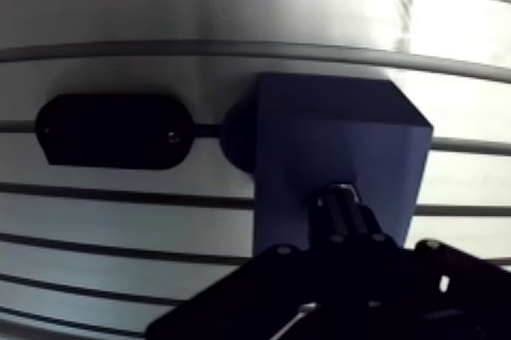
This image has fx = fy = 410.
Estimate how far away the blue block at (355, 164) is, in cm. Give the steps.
Real size ~ 7.3 cm
Edges: (256, 163), (423, 166)
Size in the image = sqrt((423 - 256)**2 + (166 - 163)**2) = 167 px
Distance = focal length * real size / size in the image = 410 * 7.3 / 167 = 17.9 cm
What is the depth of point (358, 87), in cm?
20.4
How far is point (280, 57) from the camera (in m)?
0.223
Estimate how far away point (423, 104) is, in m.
0.229
